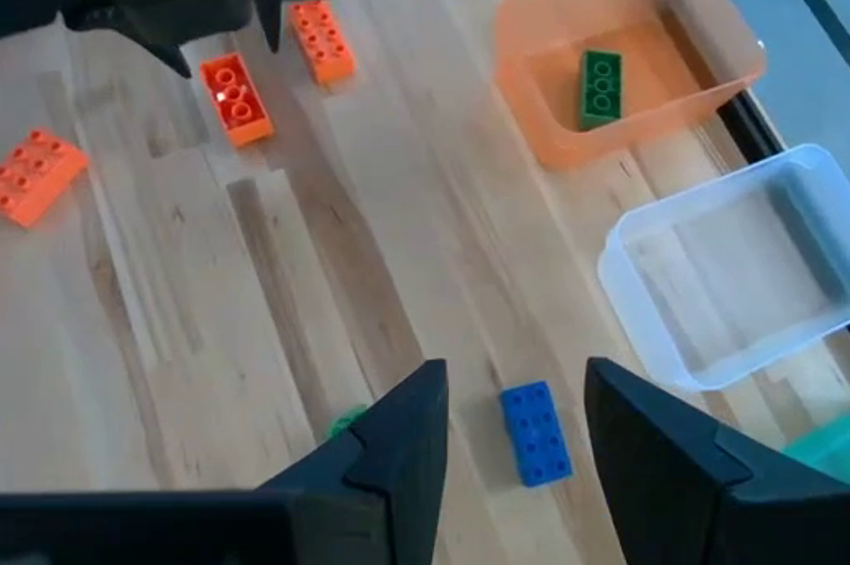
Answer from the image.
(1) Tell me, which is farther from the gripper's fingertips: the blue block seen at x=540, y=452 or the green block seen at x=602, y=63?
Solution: green block
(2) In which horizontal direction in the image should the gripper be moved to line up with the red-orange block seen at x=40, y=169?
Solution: left
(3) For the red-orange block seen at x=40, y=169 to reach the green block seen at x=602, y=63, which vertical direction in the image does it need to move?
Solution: up
